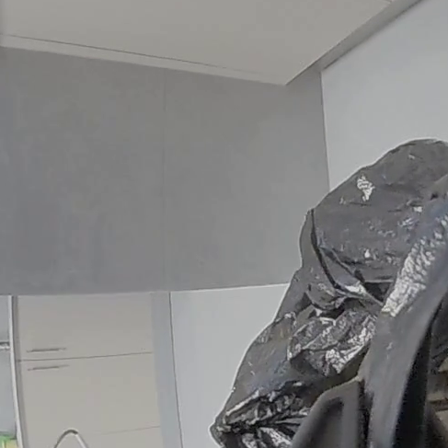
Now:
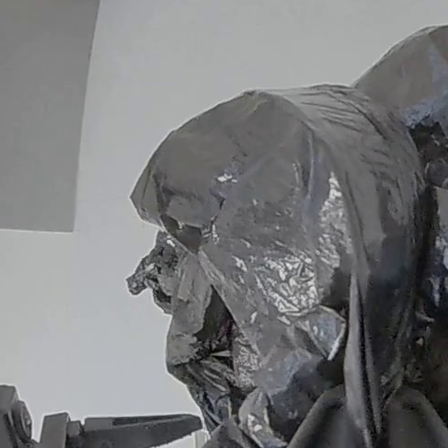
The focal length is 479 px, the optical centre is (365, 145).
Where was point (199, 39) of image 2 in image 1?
[424, 110]
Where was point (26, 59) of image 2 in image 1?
[275, 144]
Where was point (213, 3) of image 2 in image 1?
[431, 79]
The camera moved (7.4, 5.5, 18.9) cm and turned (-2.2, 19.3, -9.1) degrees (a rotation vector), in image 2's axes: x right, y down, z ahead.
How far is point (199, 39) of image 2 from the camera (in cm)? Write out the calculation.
In image 1: (424, 110)
Lens distortion: too large to triangulate
Estimated depth ~ 69.8 cm
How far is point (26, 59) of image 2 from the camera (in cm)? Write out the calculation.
In image 1: (275, 144)
Lens distortion: too large to triangulate
Estimated depth ~ 73.0 cm
